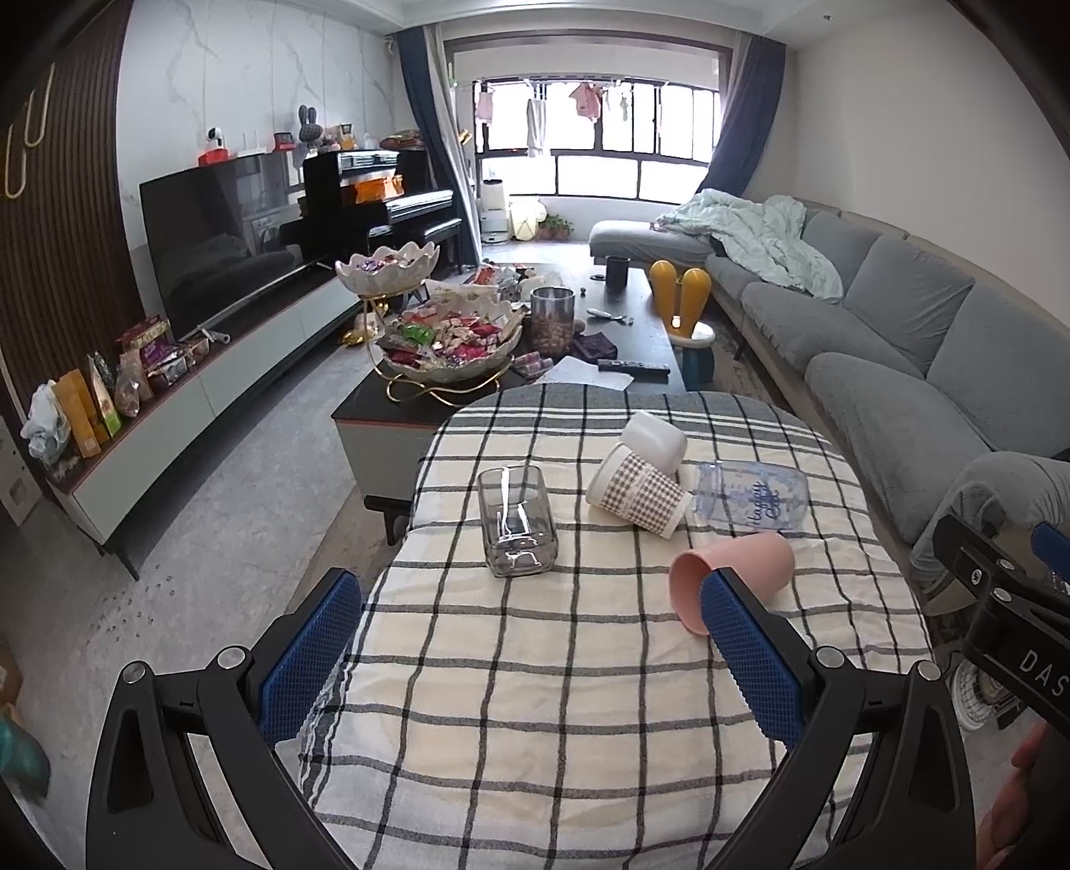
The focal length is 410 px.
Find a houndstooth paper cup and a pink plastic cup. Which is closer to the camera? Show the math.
Houndstooth paper cup: at (629, 487), depth ≈ 37.9 cm
Pink plastic cup: at (763, 560), depth ≈ 29.9 cm
Depths: 29.9 < 37.9
Answer: pink plastic cup
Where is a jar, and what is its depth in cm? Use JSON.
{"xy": [552, 303], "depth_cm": 83.1}
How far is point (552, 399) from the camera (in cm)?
59.1
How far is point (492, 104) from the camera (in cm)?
292.4
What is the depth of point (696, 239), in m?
2.154
